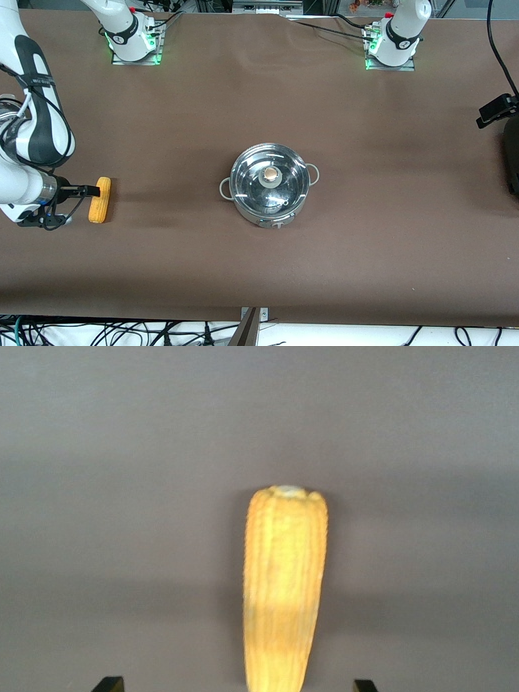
**Question:** how much sideways and how much vertical for the gripper to target the corn at (284, 596)
a. right by 22 millimeters; up by 22 millimeters
b. right by 22 millimeters; down by 22 millimeters
c. left by 22 millimeters; down by 22 millimeters
d. left by 22 millimeters; up by 22 millimeters
**Answer:** a

**Question:** Please estimate how far the corn at (284, 596) lies ahead of the gripper tips along its pointing axis.
a. 73 millimeters
b. 111 millimeters
**Answer:** a

